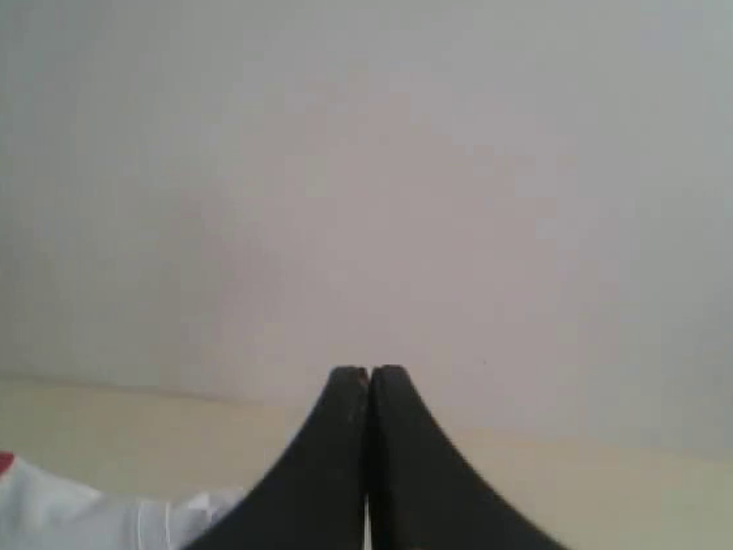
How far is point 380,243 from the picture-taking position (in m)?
0.63

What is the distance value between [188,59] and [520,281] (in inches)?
14.94

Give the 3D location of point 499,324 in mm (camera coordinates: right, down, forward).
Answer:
(133, 49, 647)

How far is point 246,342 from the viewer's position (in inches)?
27.20

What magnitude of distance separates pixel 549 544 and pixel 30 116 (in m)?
0.69

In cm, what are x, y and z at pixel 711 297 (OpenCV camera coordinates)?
(32.5, 2.0, 61.5)

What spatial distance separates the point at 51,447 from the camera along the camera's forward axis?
1.935ft

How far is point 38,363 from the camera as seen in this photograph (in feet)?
2.34

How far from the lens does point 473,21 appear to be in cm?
55.1

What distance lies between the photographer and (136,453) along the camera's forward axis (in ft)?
1.94

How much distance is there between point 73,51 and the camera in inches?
23.69

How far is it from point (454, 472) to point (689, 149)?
1.872 ft

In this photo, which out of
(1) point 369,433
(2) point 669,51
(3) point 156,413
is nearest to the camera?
(1) point 369,433

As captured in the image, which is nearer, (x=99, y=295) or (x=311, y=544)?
(x=311, y=544)

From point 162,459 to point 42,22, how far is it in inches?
16.43

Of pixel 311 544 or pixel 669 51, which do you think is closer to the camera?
pixel 311 544

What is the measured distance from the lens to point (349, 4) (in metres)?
0.56

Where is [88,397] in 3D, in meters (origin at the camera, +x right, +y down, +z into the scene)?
(-0.291, 0.127, 0.687)

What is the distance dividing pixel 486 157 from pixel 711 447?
1.240 feet

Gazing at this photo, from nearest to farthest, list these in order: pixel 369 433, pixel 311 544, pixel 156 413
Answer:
pixel 311 544 < pixel 369 433 < pixel 156 413

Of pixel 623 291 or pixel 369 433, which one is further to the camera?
pixel 623 291

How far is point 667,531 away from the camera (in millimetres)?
544

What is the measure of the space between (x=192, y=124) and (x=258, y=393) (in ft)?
0.96
